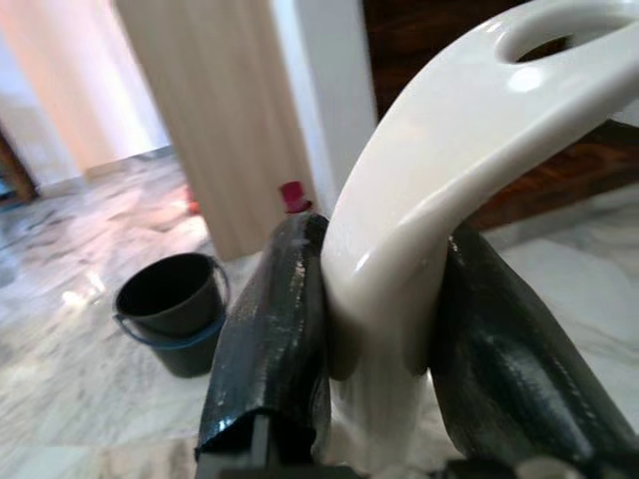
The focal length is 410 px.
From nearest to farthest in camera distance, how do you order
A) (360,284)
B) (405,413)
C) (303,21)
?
(360,284) < (405,413) < (303,21)

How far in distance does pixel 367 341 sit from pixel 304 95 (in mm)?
1163

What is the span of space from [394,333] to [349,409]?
1.09 inches

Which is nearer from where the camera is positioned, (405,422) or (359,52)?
(405,422)

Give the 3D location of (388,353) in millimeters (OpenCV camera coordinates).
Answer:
(11, 20, 67)

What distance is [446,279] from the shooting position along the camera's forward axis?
0.064 metres

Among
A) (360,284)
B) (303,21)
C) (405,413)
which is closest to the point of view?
(360,284)

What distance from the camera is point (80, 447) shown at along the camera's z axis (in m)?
1.051

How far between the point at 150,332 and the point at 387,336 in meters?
1.083

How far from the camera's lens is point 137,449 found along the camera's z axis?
1.006m

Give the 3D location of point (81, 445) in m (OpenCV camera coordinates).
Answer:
(-0.623, 0.558, 1.053)

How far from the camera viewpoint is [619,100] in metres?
0.082

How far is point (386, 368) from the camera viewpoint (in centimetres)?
6.9

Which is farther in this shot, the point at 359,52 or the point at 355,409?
the point at 359,52

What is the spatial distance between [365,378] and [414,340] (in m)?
0.013

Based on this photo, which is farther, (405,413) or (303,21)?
(303,21)

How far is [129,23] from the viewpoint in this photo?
1.210 metres

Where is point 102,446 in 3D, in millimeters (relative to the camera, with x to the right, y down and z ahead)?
(-560, 552, 1036)

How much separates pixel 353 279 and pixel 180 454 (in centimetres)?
110.7

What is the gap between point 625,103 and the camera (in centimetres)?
8.6

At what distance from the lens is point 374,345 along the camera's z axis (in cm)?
6.6

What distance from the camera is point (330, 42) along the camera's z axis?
93.0cm

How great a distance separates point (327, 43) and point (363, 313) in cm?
97.7
